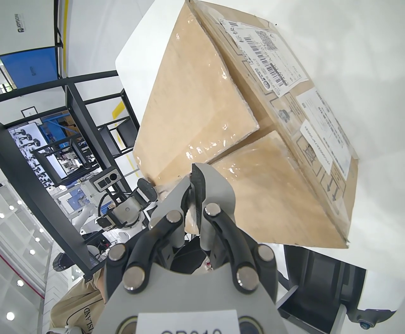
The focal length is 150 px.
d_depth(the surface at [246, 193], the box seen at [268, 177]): 2.7 centimetres
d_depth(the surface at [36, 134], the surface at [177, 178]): 232.9 centimetres
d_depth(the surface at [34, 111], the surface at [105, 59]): 92.0 centimetres
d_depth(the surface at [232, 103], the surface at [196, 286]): 6.0 centimetres
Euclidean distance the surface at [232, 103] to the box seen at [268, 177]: 6.8 centimetres
